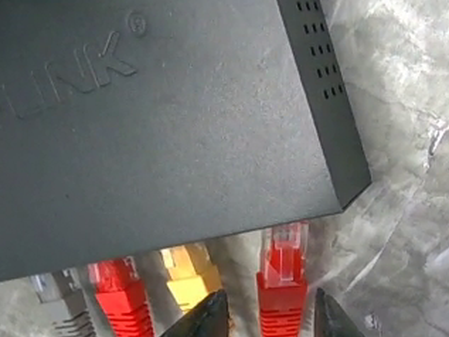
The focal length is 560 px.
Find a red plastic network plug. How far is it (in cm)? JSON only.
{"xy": [122, 296], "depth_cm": 17.3}
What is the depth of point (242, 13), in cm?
11.7
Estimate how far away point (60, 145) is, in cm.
15.1
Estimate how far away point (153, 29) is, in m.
0.126
